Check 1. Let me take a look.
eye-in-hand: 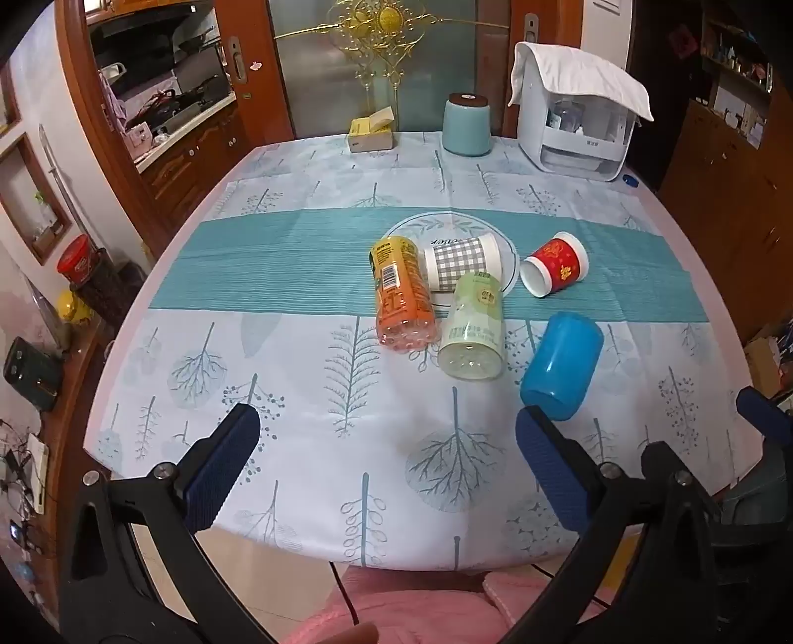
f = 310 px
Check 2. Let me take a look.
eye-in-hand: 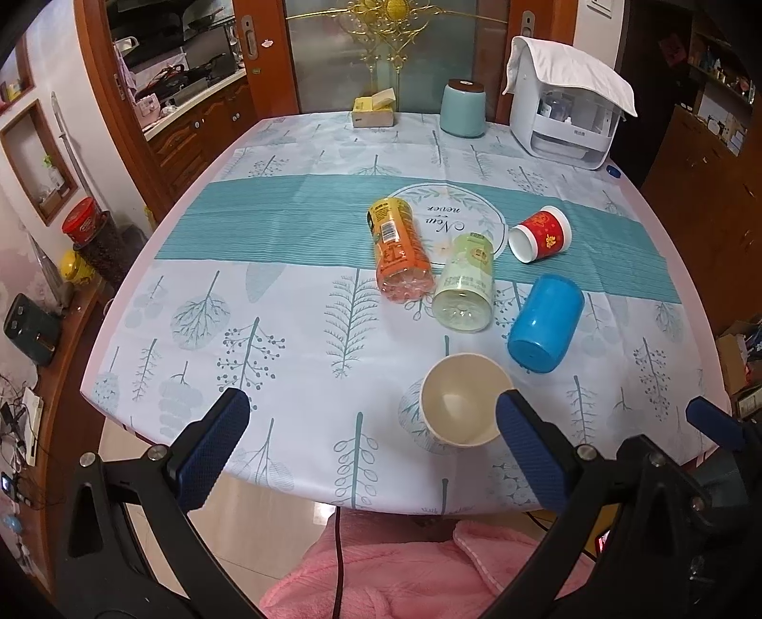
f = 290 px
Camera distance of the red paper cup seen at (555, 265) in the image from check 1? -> Estimated at 339 millimetres.
